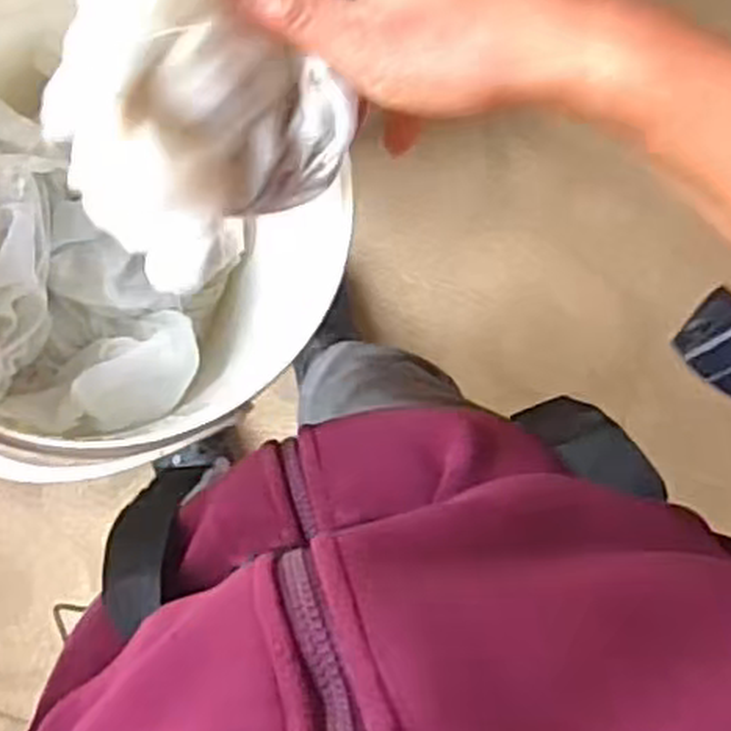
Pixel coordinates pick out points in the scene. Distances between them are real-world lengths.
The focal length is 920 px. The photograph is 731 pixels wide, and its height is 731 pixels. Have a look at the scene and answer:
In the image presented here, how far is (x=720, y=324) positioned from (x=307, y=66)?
16.7 centimetres

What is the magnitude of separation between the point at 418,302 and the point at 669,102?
1.08 meters

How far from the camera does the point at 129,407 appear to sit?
52.1cm

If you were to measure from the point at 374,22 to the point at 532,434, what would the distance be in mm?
229

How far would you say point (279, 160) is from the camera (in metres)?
0.34

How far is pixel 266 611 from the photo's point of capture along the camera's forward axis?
0.827 ft

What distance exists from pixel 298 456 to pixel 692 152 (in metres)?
0.22

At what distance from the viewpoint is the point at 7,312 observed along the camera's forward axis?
1.637ft

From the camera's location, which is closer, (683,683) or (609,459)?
(683,683)

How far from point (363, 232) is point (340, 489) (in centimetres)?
93.0

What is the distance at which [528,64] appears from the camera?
0.921 ft

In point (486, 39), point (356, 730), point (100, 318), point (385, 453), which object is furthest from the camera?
point (100, 318)

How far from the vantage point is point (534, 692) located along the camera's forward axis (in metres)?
0.21

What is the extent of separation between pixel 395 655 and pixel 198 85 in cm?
18.0

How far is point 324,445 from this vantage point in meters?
0.44

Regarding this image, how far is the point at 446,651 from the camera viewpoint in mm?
226

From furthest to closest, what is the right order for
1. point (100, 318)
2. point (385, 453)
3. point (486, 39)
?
point (100, 318)
point (385, 453)
point (486, 39)

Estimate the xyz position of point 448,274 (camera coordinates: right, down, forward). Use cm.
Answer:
(11.5, -13.5, 134.9)

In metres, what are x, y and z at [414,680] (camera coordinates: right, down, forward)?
(0.009, 0.066, 0.214)

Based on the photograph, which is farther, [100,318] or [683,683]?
[100,318]

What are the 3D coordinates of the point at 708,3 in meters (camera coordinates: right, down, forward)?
(0.498, -0.533, 1.364)

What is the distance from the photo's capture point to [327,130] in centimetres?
32.8
